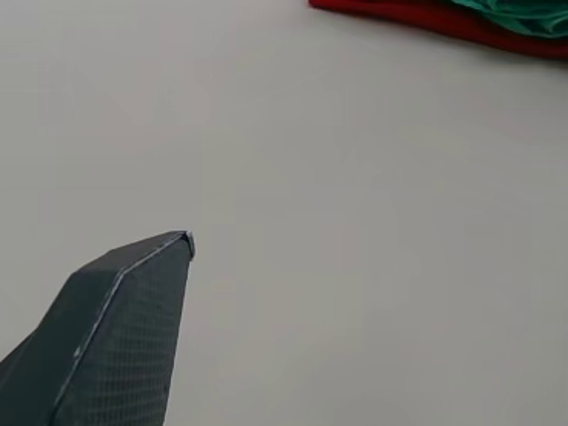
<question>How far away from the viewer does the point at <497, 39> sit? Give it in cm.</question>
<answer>37.1 centimeters.</answer>
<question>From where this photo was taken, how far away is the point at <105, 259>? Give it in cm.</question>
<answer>8.6 centimeters.</answer>
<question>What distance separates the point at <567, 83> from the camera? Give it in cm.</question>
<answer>35.0 centimeters.</answer>
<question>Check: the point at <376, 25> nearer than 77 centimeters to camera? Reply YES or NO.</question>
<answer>YES.</answer>
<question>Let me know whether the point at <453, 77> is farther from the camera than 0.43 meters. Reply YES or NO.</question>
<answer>NO.</answer>
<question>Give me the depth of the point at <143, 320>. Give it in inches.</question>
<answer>3.1 inches.</answer>
